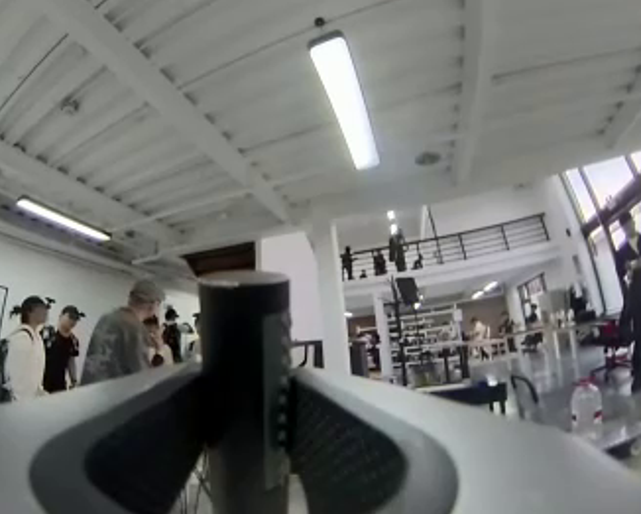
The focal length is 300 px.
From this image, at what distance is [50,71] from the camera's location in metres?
1.15

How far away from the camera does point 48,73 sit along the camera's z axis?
1.15m

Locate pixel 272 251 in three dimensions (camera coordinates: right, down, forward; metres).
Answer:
(-0.674, -0.077, 4.157)

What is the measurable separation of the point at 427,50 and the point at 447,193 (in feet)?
5.97

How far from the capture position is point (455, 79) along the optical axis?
1921mm

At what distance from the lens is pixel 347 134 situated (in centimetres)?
188.0

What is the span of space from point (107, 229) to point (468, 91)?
14.073 feet

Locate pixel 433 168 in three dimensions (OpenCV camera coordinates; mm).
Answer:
(1267, -932, 3175)

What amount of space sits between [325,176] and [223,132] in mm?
1243

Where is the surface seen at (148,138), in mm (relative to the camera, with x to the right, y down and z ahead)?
(-1398, -969, 2027)

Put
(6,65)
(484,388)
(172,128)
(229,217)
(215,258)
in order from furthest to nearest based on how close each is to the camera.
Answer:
(215,258) → (229,217) → (484,388) → (172,128) → (6,65)

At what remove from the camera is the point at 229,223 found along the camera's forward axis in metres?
3.75

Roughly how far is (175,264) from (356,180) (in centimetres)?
353.3

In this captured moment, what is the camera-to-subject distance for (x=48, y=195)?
97.85 inches

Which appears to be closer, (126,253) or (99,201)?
(99,201)

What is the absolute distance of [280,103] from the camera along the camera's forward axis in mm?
1947

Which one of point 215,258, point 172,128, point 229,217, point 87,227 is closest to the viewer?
point 172,128

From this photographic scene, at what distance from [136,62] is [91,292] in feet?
12.93

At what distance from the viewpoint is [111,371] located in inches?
47.57

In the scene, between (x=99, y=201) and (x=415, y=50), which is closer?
(x=415, y=50)

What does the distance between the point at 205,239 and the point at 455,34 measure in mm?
3531

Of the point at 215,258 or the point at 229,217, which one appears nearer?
the point at 229,217

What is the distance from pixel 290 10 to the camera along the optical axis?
126.3 cm
